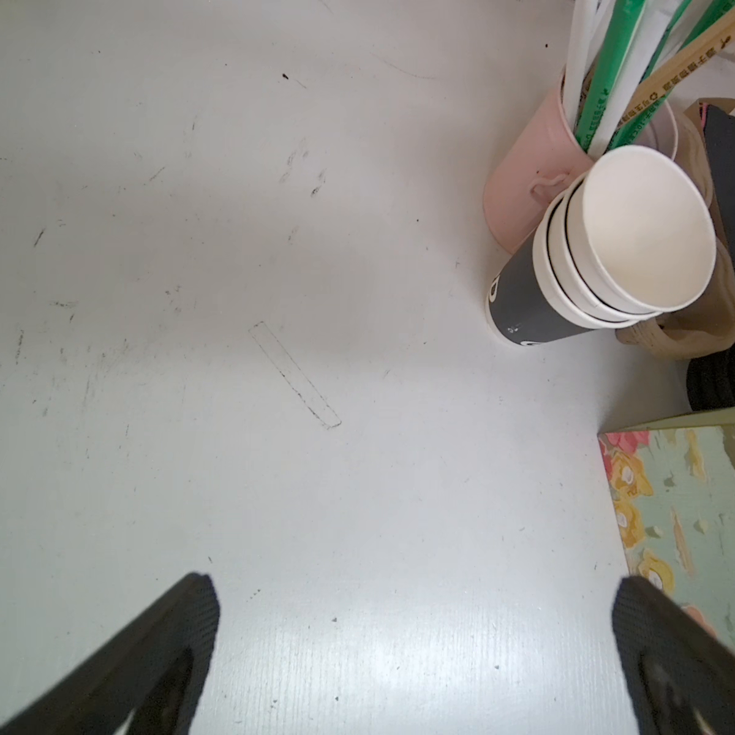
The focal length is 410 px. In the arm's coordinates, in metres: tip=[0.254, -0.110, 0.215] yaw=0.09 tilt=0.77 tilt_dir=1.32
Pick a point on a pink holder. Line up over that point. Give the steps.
Pink holder: pixel (547, 159)
Where the gripper would land: (325, 517)
Error right in the picture ~ 0.125 m
Error up in the picture ~ 0.219 m
Picture right, in the arm's axes = (cos(yaw), sin(yaw)) = (cos(0.09), sin(0.09)) = (0.996, 0.090)
Picture up, in the arm's axes = (-sin(yaw), cos(yaw)) = (-0.090, 0.996)
Move = error right * picture right + error up * picture up = 0.125 * (0.996, 0.090) + 0.219 * (-0.090, 0.996) = (0.105, 0.229) m
Goal = tip + move = (0.254, -0.110) + (0.105, 0.229) = (0.359, 0.119) m
Distance to move = sqrt(0.105**2 + 0.229**2) = 0.252 m
Lined up already (within 0.02 m)? 0.252 >= 0.02, so no
